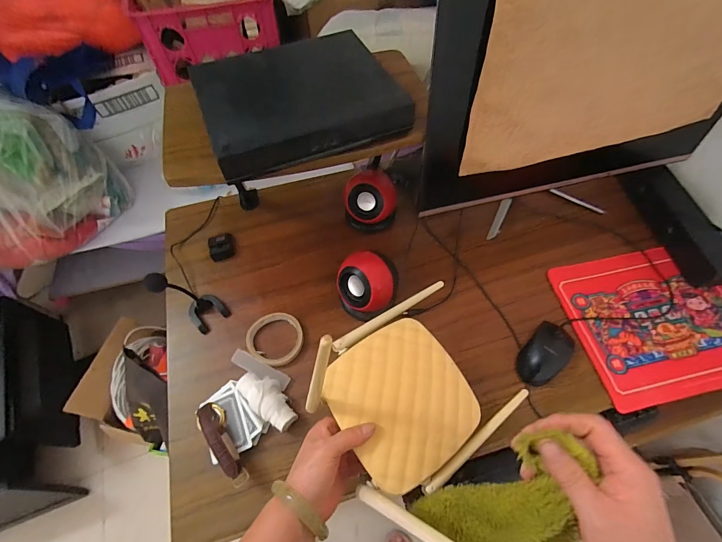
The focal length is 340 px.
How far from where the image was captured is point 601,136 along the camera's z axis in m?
0.560

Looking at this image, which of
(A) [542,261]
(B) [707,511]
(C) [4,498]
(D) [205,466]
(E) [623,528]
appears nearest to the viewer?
(E) [623,528]

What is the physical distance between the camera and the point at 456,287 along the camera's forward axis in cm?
62.8

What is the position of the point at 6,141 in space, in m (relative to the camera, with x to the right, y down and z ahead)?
(-0.741, -0.270, 0.719)

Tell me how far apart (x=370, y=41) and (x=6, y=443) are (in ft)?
4.859

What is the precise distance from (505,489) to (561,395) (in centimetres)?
31.2

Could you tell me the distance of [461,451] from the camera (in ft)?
1.360

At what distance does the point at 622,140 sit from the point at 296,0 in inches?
29.68

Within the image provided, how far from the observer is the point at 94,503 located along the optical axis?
3.636ft

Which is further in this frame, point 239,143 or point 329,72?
point 329,72

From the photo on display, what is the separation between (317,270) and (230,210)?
0.248m

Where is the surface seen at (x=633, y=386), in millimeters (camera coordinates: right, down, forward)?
(426, 180, 538)

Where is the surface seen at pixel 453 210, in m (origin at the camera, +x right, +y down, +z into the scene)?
(0.184, -0.120, 0.686)

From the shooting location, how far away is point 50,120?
769 millimetres

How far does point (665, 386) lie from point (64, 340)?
161.9cm

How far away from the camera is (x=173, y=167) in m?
0.454

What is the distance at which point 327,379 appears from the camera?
1.356ft

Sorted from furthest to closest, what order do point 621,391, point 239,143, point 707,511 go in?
point 707,511
point 621,391
point 239,143

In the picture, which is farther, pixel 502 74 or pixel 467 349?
pixel 467 349

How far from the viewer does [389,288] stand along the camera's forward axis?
544mm

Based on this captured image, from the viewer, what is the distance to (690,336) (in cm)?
57.1

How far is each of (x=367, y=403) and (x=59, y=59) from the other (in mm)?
1023

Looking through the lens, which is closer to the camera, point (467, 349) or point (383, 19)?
point (467, 349)
